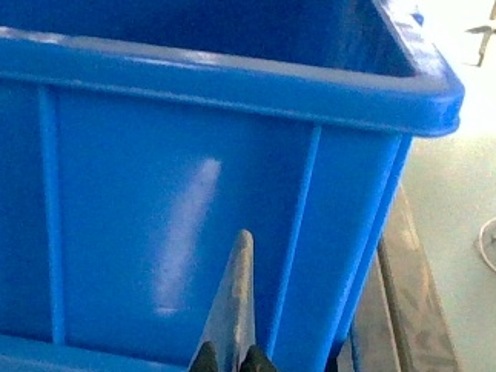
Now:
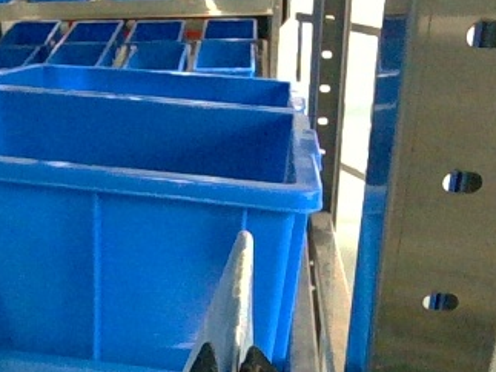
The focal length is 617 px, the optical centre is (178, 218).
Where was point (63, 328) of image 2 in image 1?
[3, 292]
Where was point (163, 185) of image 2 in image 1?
[165, 72]
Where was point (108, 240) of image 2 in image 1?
[67, 164]
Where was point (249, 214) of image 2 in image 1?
[321, 129]
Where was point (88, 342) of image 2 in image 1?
[42, 313]
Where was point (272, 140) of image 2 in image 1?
out of view
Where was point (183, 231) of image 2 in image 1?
[198, 154]
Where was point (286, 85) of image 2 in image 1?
out of view
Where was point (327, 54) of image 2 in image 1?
out of view
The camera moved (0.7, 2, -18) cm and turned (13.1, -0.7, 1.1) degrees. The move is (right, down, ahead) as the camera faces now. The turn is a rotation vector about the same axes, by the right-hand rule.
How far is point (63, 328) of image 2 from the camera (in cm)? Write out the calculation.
Match in image 1: (3, 292)
Lens distortion: small
With the camera's turn undone = (3, 292) rotated by (-13.1, 0.7, -1.1) degrees = (4, 445)
Parallax in y = 445 - 328 = 117 px
Pixels from centre = 445 - 218 = 227 px
Depth = (focal length · move down - pixels from centre · move ahead) / parallax = (617 · 2 - 227 · (-18)) / 117 = (1234 - (-4086)) / 117 = 5320 / 117 = 45.5 cm
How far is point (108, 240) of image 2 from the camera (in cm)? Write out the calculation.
Match in image 1: (67, 164)
Lens distortion: small
With the camera's turn undone = (67, 164) rotated by (-13.1, 0.7, -1.1) degrees = (74, 308)
Parallax in y = 308 - 240 = 68 px
Pixels from centre = 308 - 218 = 90 px
Depth = (focal length · move down - pixels from centre · move ahead) / parallax = (617 · 2 - 90 · (-18)) / 68 = (1234 - (-1620)) / 68 = 2854 / 68 = 42.0 cm
